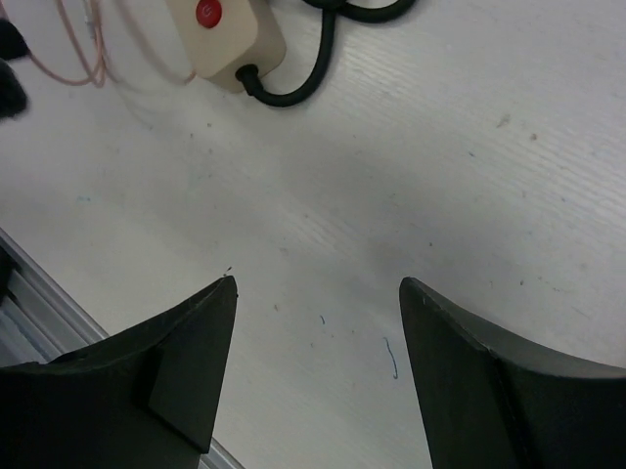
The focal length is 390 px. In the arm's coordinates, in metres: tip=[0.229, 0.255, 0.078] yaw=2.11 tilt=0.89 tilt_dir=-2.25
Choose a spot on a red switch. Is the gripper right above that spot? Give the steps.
Red switch: pixel (207, 21)
Going straight down, the gripper lands at: (367, 266)
Error right in the picture ≈ -0.077 m
Error up in the picture ≈ 0.131 m
Picture right, in the arm's axes = (cos(yaw), sin(yaw)) = (cos(2.11), sin(2.11)) = (-0.513, 0.858)
Picture up, in the arm's axes = (-sin(yaw), cos(yaw)) = (-0.858, -0.513)
Move = error right × picture right + error up × picture up = -0.077 × (-0.513, 0.858) + 0.131 × (-0.858, -0.513) = (-0.073, -0.133) m
Target = tip + move = (0.229, 0.255) + (-0.073, -0.133) = (0.156, 0.122) m
Length of the move = √((-0.073)² + (-0.133)²) = 0.152 m
Lined up (within 0.02 m)? 0.152 ≥ 0.02, so no
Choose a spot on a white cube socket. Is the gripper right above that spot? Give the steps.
White cube socket: pixel (227, 34)
Going straight down, the gripper lands at: (367, 266)
Error right in the picture ≈ -0.066 m
Error up in the picture ≈ 0.123 m
Picture right, in the arm's axes = (cos(yaw), sin(yaw)) = (cos(2.11), sin(2.11)) = (-0.513, 0.858)
Picture up, in the arm's axes = (-sin(yaw), cos(yaw)) = (-0.858, -0.513)
Move = error right × picture right + error up × picture up = -0.066 × (-0.513, 0.858) + 0.123 × (-0.858, -0.513) = (-0.072, -0.120) m
Target = tip + move = (0.229, 0.255) + (-0.072, -0.120) = (0.157, 0.135) m
Length of the move = √((-0.072)² + (-0.120)²) = 0.140 m
Lined up (within 0.02 m)? 0.140 ≥ 0.02, so no
